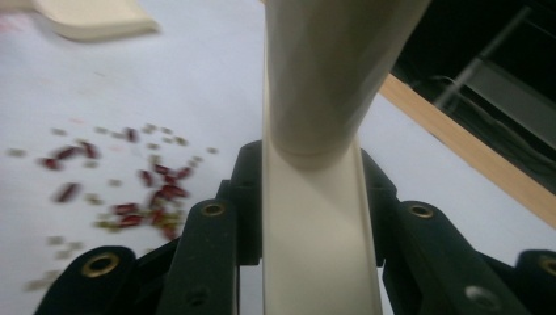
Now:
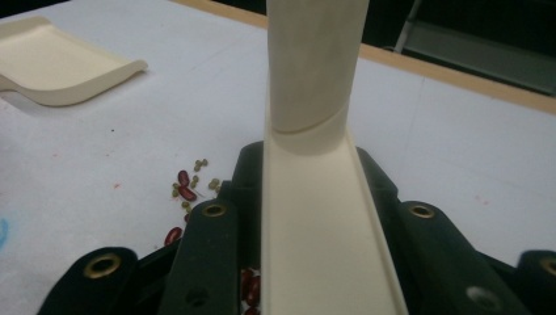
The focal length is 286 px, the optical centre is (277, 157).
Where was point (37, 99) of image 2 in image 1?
[55, 27]
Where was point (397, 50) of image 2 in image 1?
[456, 85]
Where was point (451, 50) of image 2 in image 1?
[513, 103]
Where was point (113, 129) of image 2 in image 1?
[103, 73]
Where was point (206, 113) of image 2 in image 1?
[186, 86]
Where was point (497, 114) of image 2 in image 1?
[461, 182]
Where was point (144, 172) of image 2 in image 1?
[106, 118]
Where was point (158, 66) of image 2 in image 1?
[168, 28]
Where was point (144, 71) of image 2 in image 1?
[154, 30]
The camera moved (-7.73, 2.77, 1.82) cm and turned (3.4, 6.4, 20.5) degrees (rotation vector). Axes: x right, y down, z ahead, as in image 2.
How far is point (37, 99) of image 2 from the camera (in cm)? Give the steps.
Same point in image 1: (55, 27)
Lens distortion: small
With the camera's turn undone = (55, 27) rotated by (-3.4, -6.4, -20.5) degrees = (-29, 132)
Shift in x = -29 - 37 = -66 px
Pixels from centre = -29 - 277 = -306 px
Depth = (focal length · move right - pixels from centre · move ahead) / shift = (286 · (-7.73) - (-306) · 1.82) / (-66) = (-2210.78 - (-556.92)) / (-66) = -1653.86 / (-66) = 25.1 cm
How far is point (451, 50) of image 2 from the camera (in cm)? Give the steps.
Same point in image 1: (513, 103)
Lens distortion: small
With the camera's turn undone = (513, 103) rotated by (-3.4, -6.4, -20.5) degrees = (434, 57)
Shift in x = 434 - 451 = -17 px
Pixels from centre = 434 - 277 = 157 px
Depth = (focal length · move right - pixels from centre · move ahead) / shift = (286 · (-7.73) - 157 · 1.82) / (-17) = (-2210.78 - 285.74) / (-17) = -2496.52 / (-17) = 146.9 cm
